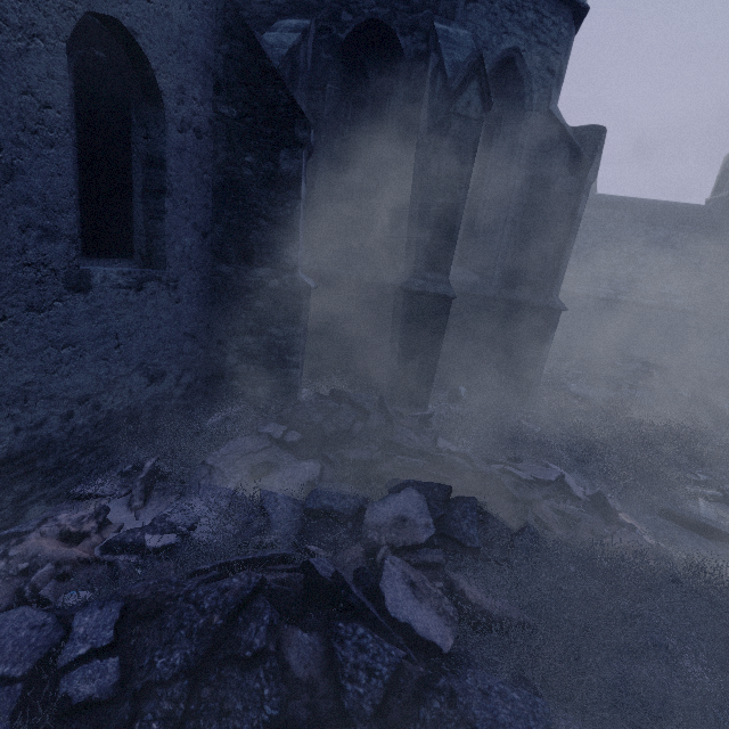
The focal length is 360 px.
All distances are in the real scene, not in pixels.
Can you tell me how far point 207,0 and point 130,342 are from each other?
3665mm

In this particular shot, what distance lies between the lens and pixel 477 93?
15.8 ft

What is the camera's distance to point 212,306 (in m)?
4.88

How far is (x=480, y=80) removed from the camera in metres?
4.77

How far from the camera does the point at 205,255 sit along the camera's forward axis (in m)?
4.61

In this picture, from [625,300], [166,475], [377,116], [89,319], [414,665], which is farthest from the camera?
[625,300]

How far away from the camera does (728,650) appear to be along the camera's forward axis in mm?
2711

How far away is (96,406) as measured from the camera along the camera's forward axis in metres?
3.50

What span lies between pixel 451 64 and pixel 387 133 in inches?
63.0

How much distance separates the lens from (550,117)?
6.87 m

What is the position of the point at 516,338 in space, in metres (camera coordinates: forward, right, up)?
(7.58, 3.16, 0.53)

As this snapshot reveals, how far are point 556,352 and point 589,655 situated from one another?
12953 millimetres

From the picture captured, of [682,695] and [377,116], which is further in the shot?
[377,116]

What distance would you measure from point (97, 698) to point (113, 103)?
4.31m

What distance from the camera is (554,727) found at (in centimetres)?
200

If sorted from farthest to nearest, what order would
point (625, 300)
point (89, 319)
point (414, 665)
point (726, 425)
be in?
point (625, 300)
point (726, 425)
point (89, 319)
point (414, 665)

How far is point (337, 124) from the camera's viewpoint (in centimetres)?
656

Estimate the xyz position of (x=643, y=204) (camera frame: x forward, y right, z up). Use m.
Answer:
(22.34, 17.07, 9.81)

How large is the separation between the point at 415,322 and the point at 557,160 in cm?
455

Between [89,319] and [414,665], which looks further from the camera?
[89,319]

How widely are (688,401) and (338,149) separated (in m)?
10.6

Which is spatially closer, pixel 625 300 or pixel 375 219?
pixel 375 219

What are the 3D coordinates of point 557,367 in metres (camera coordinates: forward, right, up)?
(12.64, 6.70, -0.10)
